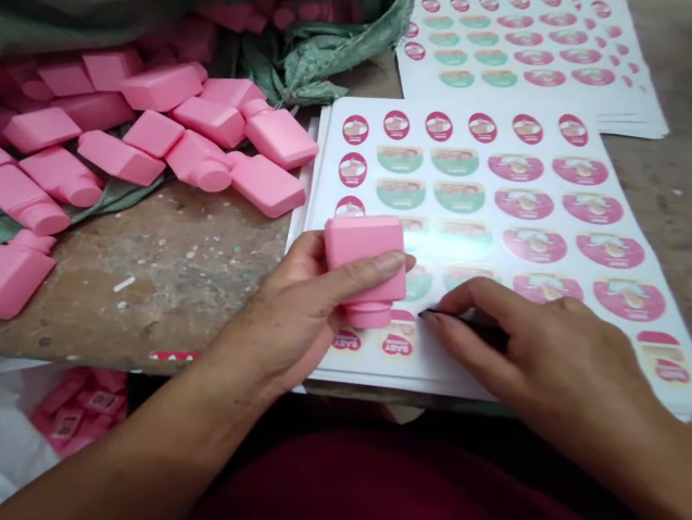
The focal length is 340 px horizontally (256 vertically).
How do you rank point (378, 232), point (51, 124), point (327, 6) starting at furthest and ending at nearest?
point (327, 6)
point (51, 124)
point (378, 232)

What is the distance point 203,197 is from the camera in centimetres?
29.7

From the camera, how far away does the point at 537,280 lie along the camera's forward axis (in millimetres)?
274

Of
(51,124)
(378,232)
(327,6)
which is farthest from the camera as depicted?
(327,6)

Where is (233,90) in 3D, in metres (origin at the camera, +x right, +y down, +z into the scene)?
(-0.105, -0.213, 0.282)

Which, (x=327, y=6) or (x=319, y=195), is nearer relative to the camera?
(x=319, y=195)

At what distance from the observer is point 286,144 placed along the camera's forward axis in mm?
279

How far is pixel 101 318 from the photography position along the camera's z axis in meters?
0.252

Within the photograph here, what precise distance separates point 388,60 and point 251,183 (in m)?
0.291

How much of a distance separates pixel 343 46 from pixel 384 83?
0.283ft

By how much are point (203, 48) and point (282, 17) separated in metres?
0.102

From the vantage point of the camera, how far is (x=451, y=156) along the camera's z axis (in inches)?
12.14

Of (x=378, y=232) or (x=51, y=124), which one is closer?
(x=378, y=232)

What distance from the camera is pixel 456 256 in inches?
10.72

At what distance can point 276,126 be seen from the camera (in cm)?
27.6

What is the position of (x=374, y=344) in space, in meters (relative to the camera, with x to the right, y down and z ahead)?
(0.017, 0.072, 0.245)

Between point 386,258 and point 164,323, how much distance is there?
189 millimetres

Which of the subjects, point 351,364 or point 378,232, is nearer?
point 378,232

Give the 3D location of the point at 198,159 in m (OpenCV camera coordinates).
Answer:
(-0.118, -0.106, 0.246)

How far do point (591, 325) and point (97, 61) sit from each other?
42.5cm

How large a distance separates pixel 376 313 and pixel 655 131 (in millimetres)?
403

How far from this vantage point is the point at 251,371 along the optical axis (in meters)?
0.166

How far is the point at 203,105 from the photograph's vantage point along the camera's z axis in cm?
27.6
